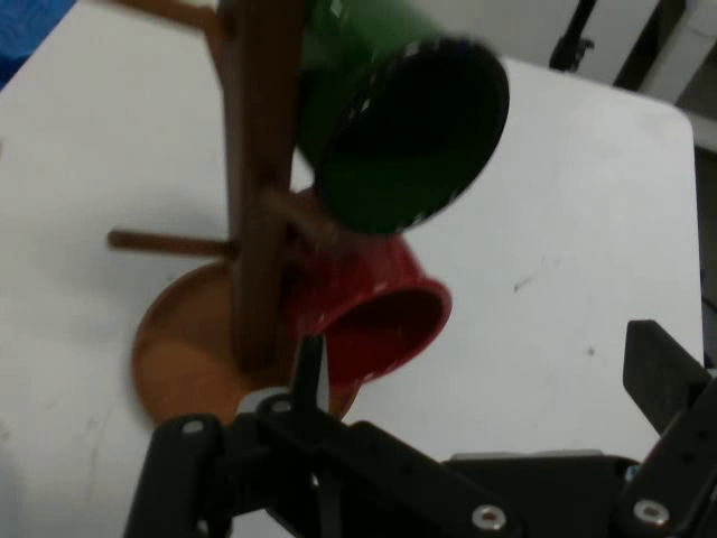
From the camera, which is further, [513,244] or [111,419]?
[513,244]

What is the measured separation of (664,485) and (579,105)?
61.2cm

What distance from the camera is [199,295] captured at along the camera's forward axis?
454 mm

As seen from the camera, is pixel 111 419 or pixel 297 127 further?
pixel 111 419

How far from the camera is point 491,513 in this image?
0.10 meters

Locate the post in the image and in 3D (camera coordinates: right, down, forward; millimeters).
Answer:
(259, 168), at (-41, -41, 277)

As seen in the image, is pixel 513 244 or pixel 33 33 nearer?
pixel 513 244

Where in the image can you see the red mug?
(363, 309)

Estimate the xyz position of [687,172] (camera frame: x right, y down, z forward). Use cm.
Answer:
(30.0, -8.8, 62.6)

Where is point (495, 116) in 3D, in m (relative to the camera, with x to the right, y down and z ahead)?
(0.058, -0.064, 0.287)

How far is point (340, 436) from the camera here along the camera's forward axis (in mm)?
123

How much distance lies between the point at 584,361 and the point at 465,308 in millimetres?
93

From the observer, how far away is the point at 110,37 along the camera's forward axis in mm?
604

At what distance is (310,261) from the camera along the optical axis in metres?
0.36

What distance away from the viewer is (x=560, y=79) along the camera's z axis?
676mm

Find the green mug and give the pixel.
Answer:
(402, 123)

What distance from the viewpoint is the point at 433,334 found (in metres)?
0.40

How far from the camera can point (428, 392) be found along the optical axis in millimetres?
463

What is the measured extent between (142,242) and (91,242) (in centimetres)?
21.0

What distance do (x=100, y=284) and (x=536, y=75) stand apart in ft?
1.49
